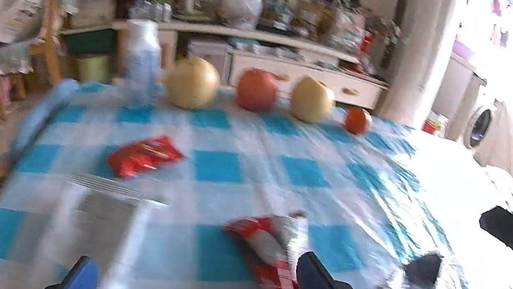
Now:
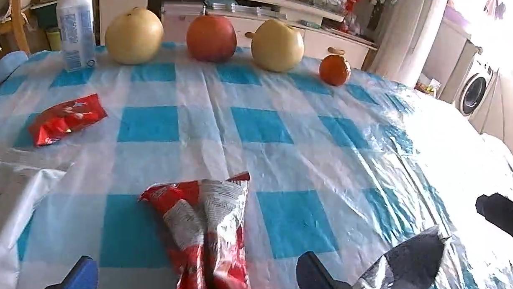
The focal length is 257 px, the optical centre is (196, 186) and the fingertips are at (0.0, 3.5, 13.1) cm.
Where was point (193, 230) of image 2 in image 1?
[275, 251]
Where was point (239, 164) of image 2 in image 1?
[293, 204]
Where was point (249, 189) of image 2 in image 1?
[303, 223]
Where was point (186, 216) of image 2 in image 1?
[267, 241]
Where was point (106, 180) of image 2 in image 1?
[192, 212]
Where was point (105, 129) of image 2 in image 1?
[182, 168]
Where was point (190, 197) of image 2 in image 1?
[265, 227]
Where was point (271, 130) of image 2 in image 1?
[312, 176]
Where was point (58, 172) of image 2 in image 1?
[158, 203]
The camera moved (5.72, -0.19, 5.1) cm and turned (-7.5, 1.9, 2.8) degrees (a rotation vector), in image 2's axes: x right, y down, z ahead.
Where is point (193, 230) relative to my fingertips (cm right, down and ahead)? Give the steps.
Same point in image 1: (275, 251)
Lens distortion: too large to triangulate
Estimated depth ≈ 13.7 cm
Right of the camera = (x − centre x) × depth / focal length = (193 − 196) × 13.7 / 257 = -0.2 cm
Down from the camera = (y − centre y) × depth / focal length = (230 − 186) × 13.7 / 257 = 2.3 cm
Offset = (right, down, depth) − fingertips = (-0.2, 2.3, 13.7) − (0.0, 3.5, 13.1) = (-0.2, -1.2, 0.6) cm
Between the fingers? maybe
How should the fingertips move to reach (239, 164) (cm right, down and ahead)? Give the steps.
Same point in image 1: (293, 204)
Lens distortion: too large to triangulate
Estimated depth ≈ 20.9 cm
Right of the camera = (x − centre x) × depth / focal length = (239 − 196) × 20.9 / 257 = 3.5 cm
Down from the camera = (y − centre y) × depth / focal length = (164 − 186) × 20.9 / 257 = -1.8 cm
Offset = (right, down, depth) − fingertips = (3.5, -1.8, 20.9) − (0.0, 3.5, 13.1) = (3.5, -5.3, 7.8) cm
Between the fingers? no
